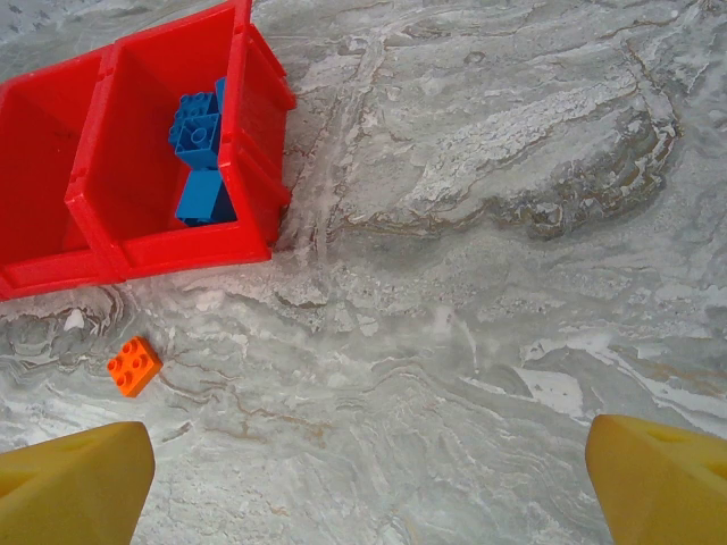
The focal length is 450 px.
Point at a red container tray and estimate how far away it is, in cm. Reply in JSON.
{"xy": [34, 221], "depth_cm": 37.5}
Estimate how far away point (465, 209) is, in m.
0.281
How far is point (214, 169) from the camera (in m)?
0.324
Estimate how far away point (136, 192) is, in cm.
33.0
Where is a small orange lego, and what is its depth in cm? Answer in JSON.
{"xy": [138, 362], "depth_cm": 31.4}
